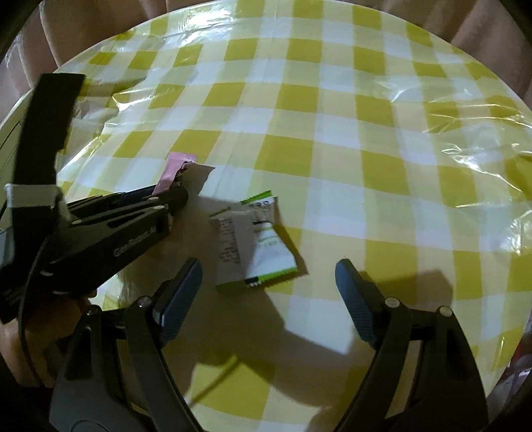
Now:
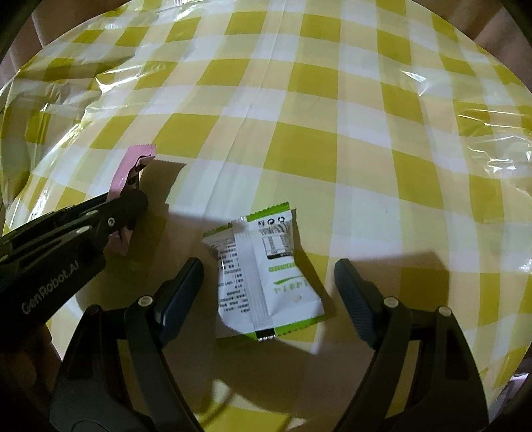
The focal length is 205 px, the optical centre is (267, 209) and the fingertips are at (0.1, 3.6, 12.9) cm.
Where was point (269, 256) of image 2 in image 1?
[254, 223]
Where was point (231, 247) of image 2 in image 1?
[229, 221]
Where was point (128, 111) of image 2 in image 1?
[145, 127]
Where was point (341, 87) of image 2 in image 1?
[320, 102]
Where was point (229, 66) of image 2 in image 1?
[228, 89]
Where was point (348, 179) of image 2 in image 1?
[320, 174]
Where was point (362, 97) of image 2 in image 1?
[337, 109]
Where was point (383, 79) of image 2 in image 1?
[357, 91]
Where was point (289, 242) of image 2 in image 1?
[269, 215]
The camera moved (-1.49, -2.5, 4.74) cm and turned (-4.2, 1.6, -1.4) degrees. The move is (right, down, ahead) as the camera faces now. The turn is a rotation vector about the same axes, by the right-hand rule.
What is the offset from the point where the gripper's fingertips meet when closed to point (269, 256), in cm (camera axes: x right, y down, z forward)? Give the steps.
Same point in image 1: (254, 223)
Lens distortion: small
With the camera's turn undone = (254, 223) rotated by (4.2, -1.6, 1.4) degrees = (248, 208)
Shift in y = 208 − 256 = -48 px
Pixels from centre = 208 − 209 = -1 px
Depth = (focal length × move down − pixels from centre × move ahead) / shift = (205 × (-2.5) − (-1) × 4.74) / (-48) = (-512.5 − (-4.74)) / (-48) = -507.76 / (-48) = 10.6 cm
Right of the camera = (x − centre x) × depth / focal length = (269 − 267) × 10.6 / 205 = 0.1 cm
Down from the camera = (y − centre y) × depth / focal length = (256 − 209) × 10.6 / 205 = 2.4 cm
Offset = (right, down, depth) − fingertips = (0.1, 2.4, 10.6) − (0.1, 3.6, 12.9) = (0.0, -1.2, -2.3) cm
Is that point where the fingertips would close? maybe
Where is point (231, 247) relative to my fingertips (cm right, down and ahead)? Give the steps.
Same point in image 1: (229, 221)
Lens distortion: small
With the camera's turn undone = (229, 221) rotated by (4.2, -1.6, 1.4) degrees = (223, 205)
Shift in y = 205 − 247 = -42 px
Pixels from centre = 205 − 209 = -4 px
Depth = (focal length × move down − pixels from centre × move ahead) / shift = (205 × (-2.5) − (-4) × 4.74) / (-42) = (-512.5 − (-18.96)) / (-42) = -493.54 / (-42) = 11.8 cm
Right of the camera = (x − centre x) × depth / focal length = (231 − 267) × 11.8 / 205 = -2.1 cm
Down from the camera = (y − centre y) × depth / focal length = (247 − 209) × 11.8 / 205 = 2.2 cm
Offset = (right, down, depth) − fingertips = (-2.1, 2.2, 11.8) − (0.1, 3.6, 12.9) = (-2.2, -1.4, -1.1) cm
Is that point where the fingertips would close? maybe
